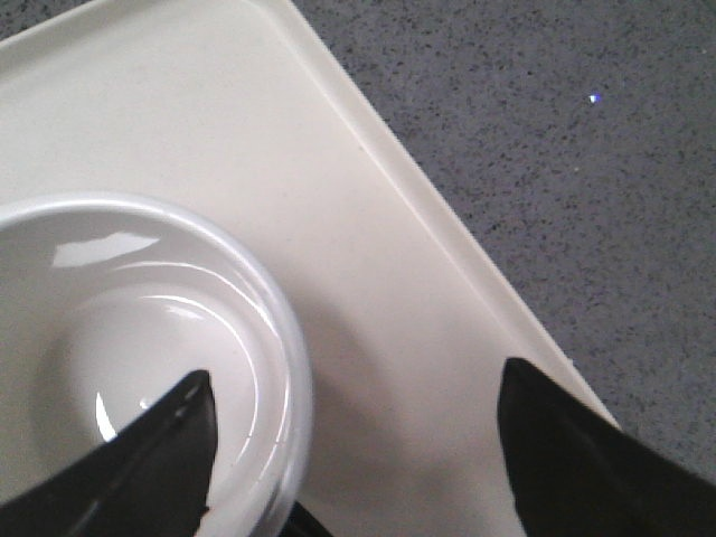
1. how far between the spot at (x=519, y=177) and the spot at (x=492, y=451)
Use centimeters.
Around 12.0 cm.
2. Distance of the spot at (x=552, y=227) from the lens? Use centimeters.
Around 24.9 cm.
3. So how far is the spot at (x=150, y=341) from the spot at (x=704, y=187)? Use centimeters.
Around 26.4 cm.
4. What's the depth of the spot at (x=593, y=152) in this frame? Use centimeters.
Around 26.4 cm.
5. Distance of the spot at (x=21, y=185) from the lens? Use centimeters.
Around 20.6 cm.
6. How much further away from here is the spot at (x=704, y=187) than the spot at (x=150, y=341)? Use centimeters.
Around 7.2 cm.
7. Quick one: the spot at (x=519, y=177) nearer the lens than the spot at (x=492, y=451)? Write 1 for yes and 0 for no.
0
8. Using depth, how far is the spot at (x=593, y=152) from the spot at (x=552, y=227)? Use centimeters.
Around 4.6 cm.
